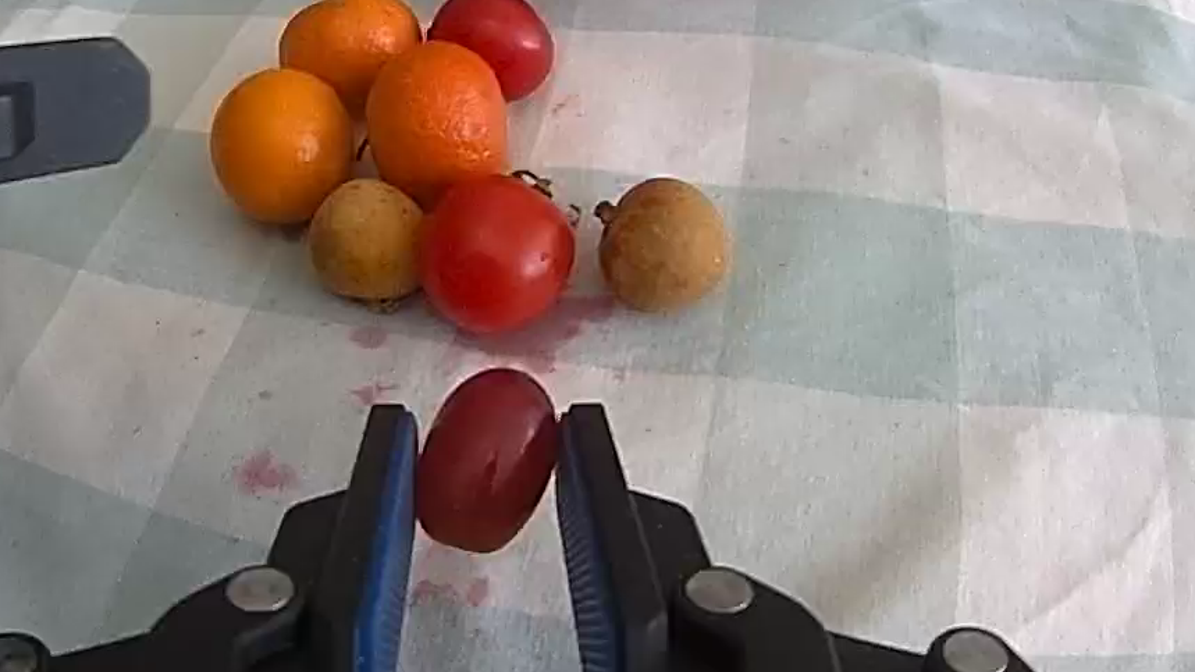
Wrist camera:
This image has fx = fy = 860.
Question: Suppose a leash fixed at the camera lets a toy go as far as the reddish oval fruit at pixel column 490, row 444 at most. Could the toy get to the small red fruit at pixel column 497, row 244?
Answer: no

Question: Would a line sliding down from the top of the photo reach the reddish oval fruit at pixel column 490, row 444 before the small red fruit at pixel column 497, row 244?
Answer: no

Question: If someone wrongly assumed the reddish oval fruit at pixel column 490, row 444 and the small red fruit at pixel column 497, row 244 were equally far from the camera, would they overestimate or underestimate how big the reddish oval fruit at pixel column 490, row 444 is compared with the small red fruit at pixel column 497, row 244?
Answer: overestimate

